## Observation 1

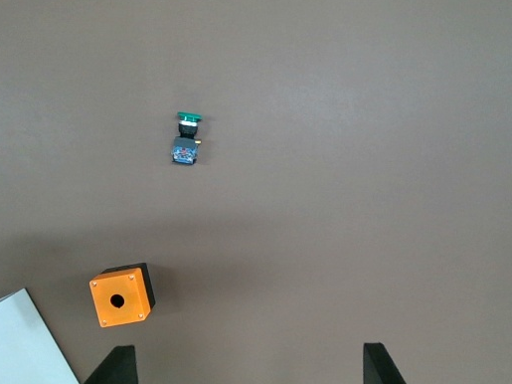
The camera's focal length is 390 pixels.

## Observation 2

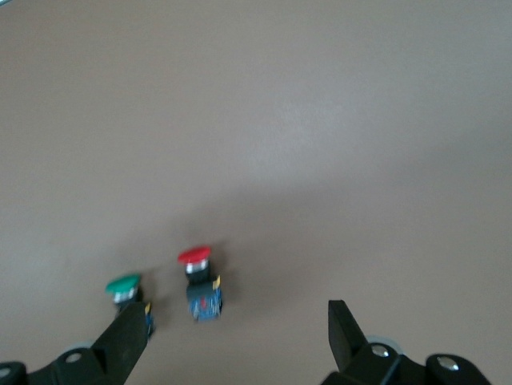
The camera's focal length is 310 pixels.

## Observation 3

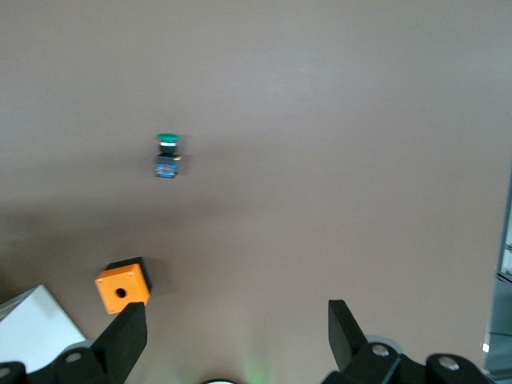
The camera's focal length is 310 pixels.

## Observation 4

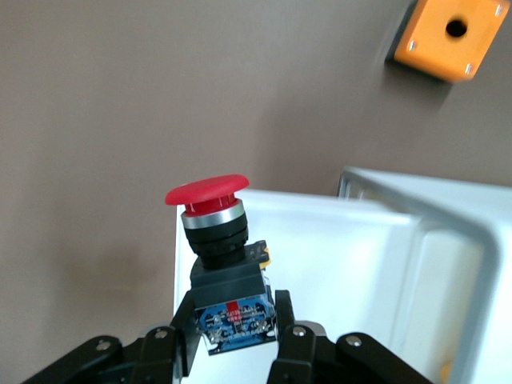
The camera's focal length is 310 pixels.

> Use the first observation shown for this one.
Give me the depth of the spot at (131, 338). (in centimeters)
67.4cm.
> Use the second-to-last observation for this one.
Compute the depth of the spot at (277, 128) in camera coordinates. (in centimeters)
59.7cm.
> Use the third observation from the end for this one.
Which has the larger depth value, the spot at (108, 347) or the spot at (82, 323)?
The spot at (82, 323).
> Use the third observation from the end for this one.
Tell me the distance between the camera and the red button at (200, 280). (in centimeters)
36.1cm.
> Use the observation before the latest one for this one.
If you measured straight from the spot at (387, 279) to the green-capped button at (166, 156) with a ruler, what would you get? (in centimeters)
55.0cm.
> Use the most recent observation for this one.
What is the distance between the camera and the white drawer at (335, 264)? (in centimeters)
28.9cm.
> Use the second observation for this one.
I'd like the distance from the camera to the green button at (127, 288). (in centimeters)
36.2cm.
